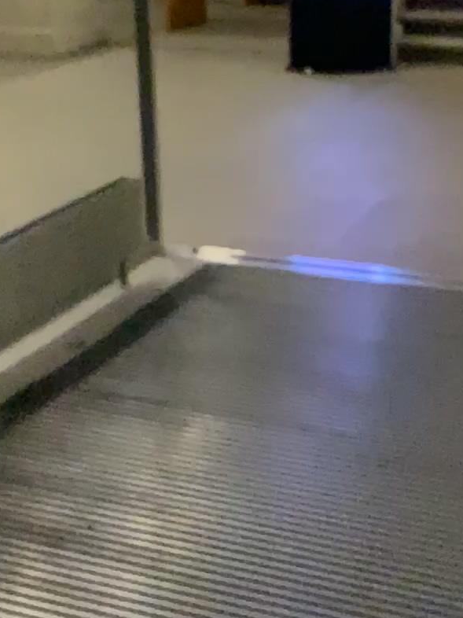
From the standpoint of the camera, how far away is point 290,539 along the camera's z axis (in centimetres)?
301

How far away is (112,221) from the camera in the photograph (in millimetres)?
4662

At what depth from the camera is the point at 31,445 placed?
11.5 ft

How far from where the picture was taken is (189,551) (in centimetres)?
298

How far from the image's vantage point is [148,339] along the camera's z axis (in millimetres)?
4185

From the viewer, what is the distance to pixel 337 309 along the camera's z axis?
172 inches

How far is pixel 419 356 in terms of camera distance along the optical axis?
3987 millimetres
